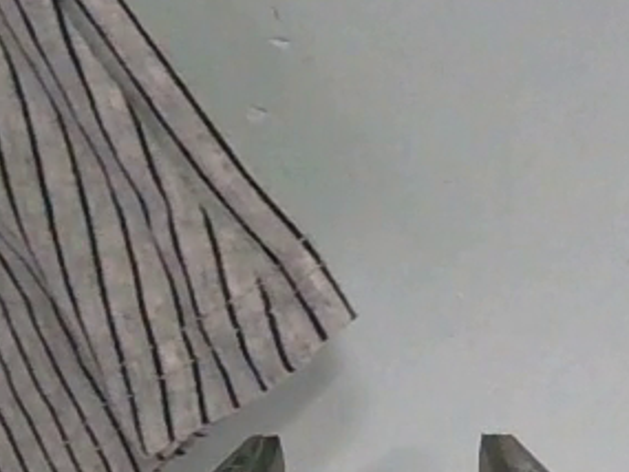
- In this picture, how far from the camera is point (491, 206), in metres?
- 0.165m
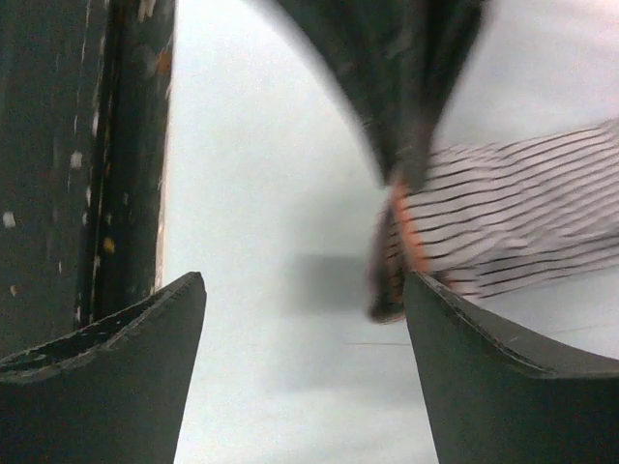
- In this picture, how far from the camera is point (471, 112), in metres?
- 0.274m
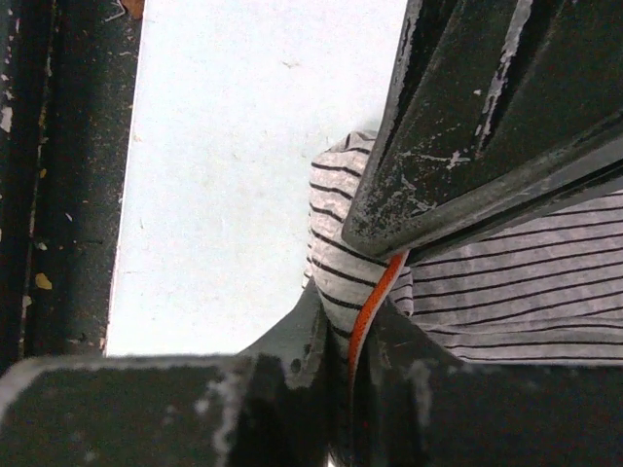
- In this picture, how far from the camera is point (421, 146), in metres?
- 0.085m
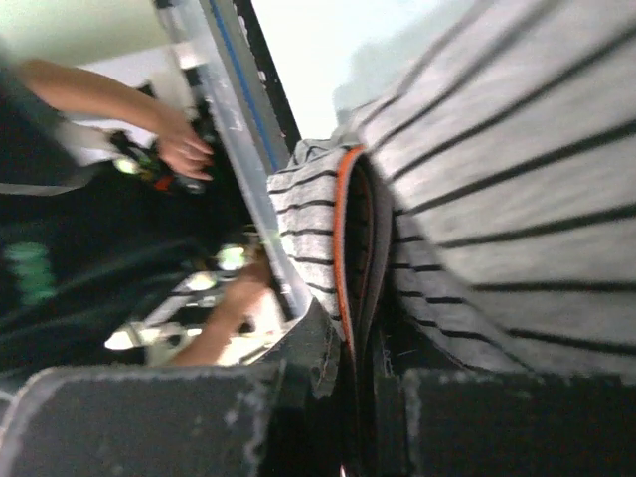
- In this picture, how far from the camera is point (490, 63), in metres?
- 0.063m
